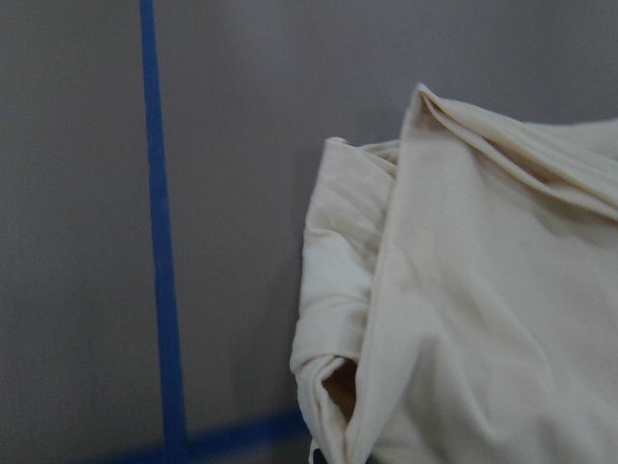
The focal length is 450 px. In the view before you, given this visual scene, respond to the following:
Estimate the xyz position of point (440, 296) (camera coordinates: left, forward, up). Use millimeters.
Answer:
(-60, 207, -28)

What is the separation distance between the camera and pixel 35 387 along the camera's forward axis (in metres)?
0.20

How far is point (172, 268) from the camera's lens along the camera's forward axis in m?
0.22

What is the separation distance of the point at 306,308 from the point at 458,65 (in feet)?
0.61

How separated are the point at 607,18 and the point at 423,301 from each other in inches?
9.89

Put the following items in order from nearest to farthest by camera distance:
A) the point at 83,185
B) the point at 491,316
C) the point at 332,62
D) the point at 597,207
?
the point at 491,316, the point at 597,207, the point at 83,185, the point at 332,62

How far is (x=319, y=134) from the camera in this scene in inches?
10.20

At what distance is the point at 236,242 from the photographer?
229 mm

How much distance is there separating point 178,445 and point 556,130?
0.832 feet

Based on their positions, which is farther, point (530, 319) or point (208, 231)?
point (208, 231)

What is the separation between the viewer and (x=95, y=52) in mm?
294

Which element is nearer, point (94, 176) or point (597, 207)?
point (597, 207)

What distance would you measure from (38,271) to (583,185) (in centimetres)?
28.1

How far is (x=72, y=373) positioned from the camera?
0.20 metres

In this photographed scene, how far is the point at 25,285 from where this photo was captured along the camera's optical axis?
0.22 metres

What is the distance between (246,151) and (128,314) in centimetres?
10.8

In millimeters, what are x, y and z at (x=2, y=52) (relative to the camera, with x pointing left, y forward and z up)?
(204, 295, 121)

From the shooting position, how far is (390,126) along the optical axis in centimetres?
25.9

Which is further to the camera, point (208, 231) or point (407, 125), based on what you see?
point (407, 125)

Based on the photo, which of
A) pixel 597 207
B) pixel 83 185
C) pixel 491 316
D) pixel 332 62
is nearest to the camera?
pixel 491 316

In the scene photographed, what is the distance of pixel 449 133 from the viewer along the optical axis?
0.25m

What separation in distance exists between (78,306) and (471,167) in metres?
0.21

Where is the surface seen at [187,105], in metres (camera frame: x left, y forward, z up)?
(0.074, 0.272, 0.078)
